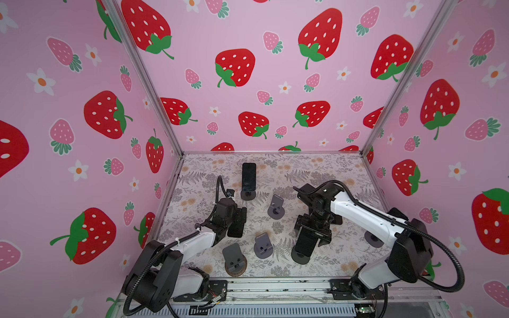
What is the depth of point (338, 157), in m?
1.215
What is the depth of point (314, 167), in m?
1.160
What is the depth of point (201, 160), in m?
1.195
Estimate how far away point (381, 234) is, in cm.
46.7
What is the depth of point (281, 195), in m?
1.039
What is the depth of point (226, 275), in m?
0.794
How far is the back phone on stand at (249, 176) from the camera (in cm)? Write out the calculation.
Real size ≈ 14.0 cm
Opposite edges: (249, 163), (249, 190)
Size in the image = 190 − 163 = 27 px
Focal length ≈ 190 px
Distance = focal length × real size ÷ size in the image = 190 × 14.0 ÷ 27 = 98.5 cm
